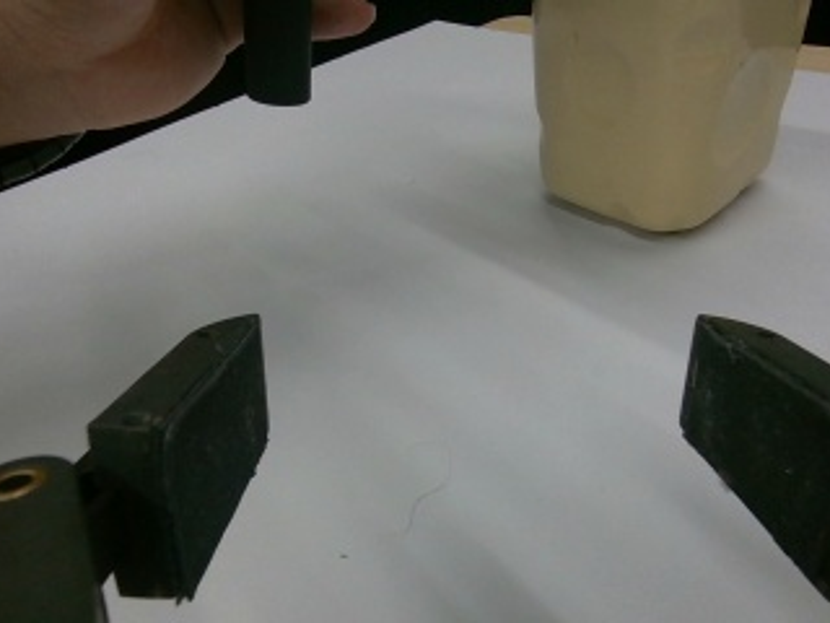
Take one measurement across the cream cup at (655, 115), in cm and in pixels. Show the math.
Real span ≈ 9.3 cm
Opposite edges: (540, 115), (779, 115)
Apparent span = 779 − 540 = 239 px
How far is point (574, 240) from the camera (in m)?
0.246
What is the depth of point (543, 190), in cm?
28.2
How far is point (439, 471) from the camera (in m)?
0.169
